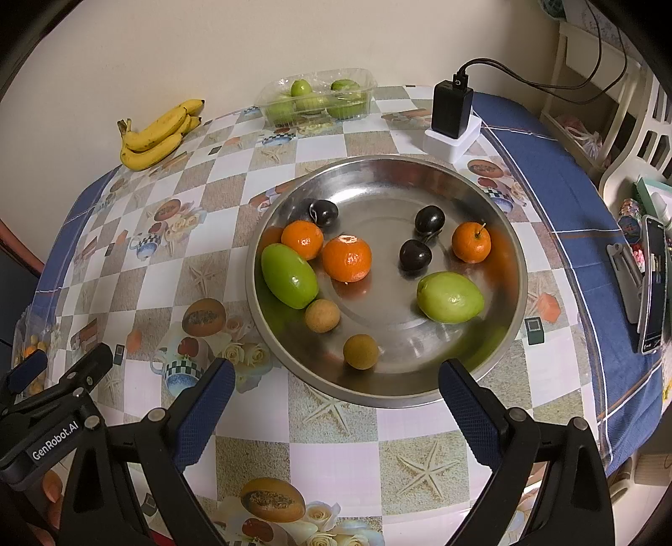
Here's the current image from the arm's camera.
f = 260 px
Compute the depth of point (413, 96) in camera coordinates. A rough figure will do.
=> about 14 inches
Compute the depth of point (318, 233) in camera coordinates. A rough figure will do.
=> about 9 inches
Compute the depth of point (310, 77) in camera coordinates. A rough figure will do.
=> about 14 inches
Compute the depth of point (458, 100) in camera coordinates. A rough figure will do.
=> about 8 inches
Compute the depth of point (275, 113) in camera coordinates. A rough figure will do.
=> about 13 inches
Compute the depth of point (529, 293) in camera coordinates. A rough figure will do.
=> about 8 inches
